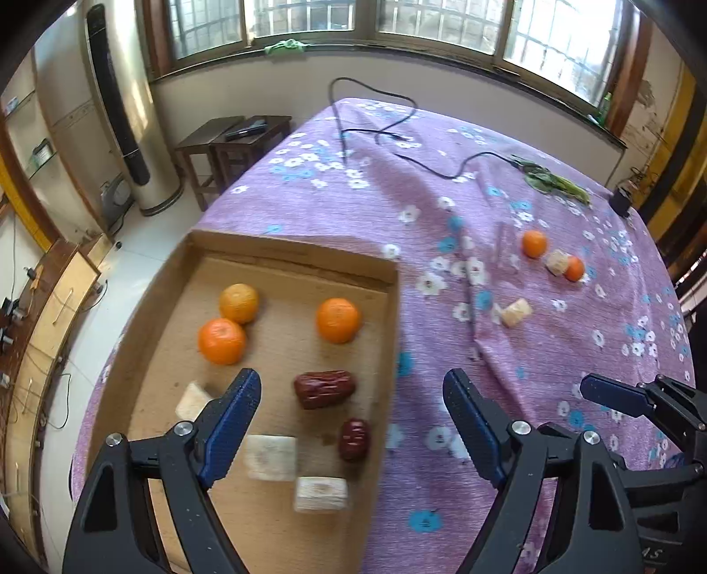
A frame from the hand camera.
<question>Depth of the table at (442, 220) from the viewer (inches)? Roughly is fine. Return JSON.</question>
<answer>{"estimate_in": 10}</answer>
<question>Depth of the oranges at (337, 319) from the viewer (inches)? Roughly is fine. Return JSON.</question>
<answer>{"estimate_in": 8}</answer>
<question>Depth of point (298, 294) from the viewer (inches)? Roughly is fine. Return JSON.</question>
<answer>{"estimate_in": 9}</answer>
<question>Depth of point (339, 181) from the viewer (inches)? Roughly is fine. Return JSON.</question>
<answer>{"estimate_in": 13}</answer>
<question>Depth of point (575, 205) from the viewer (inches)? Roughly is fine. Return JSON.</question>
<answer>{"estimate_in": 15}</answer>
<question>Depth of point (349, 469) from the viewer (inches)? Roughly is fine. Return JSON.</question>
<answer>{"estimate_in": 6}</answer>
